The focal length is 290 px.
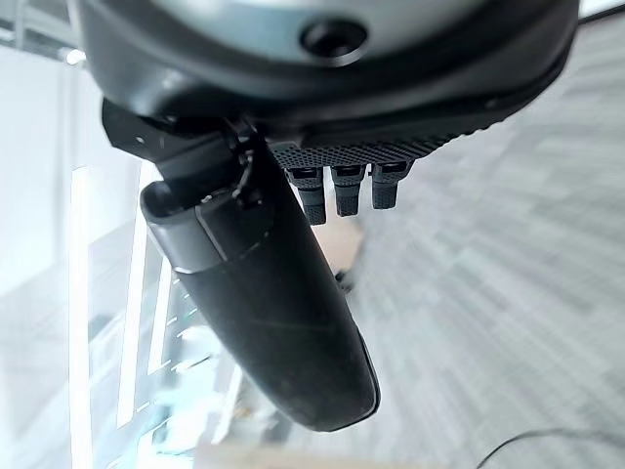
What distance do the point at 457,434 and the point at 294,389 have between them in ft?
3.62

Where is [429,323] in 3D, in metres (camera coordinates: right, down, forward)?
(0.465, 0.315, 1.175)

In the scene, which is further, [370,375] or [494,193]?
[494,193]

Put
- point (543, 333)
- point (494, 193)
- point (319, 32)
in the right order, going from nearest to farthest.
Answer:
point (319, 32), point (543, 333), point (494, 193)

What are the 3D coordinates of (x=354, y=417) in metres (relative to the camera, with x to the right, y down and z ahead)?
(0.011, 0.046, 0.078)

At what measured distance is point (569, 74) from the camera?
2.698ft

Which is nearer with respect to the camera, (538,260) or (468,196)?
(538,260)

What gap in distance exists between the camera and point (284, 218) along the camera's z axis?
0.06 meters

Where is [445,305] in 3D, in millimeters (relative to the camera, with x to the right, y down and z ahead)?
(501, 227, 1109)

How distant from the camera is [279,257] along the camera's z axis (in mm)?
62

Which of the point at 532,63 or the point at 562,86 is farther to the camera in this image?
the point at 562,86

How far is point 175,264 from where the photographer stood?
0.188 ft

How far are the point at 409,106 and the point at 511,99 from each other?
0.057ft

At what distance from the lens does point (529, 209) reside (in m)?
0.86

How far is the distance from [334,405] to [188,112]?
7.3 centimetres

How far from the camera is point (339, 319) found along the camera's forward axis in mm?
71

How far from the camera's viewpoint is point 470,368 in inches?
36.44

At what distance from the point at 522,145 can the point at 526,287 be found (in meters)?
0.46

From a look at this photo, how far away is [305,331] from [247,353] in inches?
0.54

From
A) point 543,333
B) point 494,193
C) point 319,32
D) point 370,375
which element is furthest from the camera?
point 494,193

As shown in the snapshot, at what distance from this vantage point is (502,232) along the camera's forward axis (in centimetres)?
93.4

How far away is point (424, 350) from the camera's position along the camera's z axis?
116.9 centimetres

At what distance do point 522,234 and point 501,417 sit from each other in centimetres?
51.1
